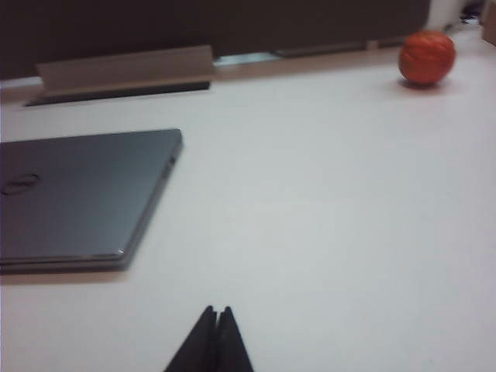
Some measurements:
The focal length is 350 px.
**Question:** How far ahead along the tool axis is the laptop from the TCP?
**Answer:** 0.241 m

